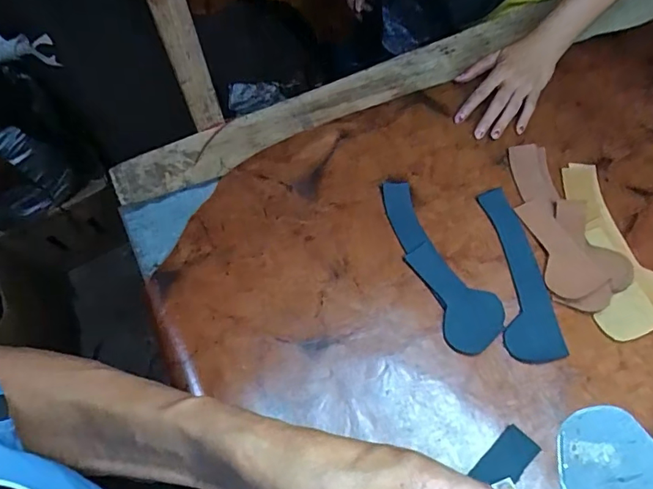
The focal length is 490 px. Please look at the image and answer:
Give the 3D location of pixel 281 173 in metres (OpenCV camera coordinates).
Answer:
(-0.055, -0.087, 0.603)

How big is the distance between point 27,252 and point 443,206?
1.34m

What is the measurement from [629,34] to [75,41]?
122.9 centimetres

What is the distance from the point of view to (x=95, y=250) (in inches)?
61.60

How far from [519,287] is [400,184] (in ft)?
0.60

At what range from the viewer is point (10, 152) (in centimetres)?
117.2

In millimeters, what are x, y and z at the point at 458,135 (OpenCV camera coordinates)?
(172, -142, 637)

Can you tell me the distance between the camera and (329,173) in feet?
2.02

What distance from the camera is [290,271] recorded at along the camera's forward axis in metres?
0.55

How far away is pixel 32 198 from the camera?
1291mm

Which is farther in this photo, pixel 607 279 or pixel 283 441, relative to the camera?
pixel 607 279

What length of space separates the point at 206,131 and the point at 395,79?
0.27m

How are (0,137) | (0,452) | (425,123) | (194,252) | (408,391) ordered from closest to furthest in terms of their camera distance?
(0,452), (408,391), (194,252), (425,123), (0,137)

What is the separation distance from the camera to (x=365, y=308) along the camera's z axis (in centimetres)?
52.9

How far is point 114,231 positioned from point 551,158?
129.8 cm

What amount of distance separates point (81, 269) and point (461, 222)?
1409mm

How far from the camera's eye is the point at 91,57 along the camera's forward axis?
1319 millimetres

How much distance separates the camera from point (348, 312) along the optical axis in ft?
1.73

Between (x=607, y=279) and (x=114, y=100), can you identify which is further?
(x=114, y=100)

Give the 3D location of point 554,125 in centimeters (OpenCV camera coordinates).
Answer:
(29.5, -15.5, 63.5)

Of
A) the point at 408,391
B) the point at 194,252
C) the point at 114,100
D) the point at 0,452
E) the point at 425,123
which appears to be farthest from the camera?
the point at 114,100

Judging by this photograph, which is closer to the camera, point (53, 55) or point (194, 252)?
point (194, 252)

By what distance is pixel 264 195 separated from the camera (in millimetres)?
581
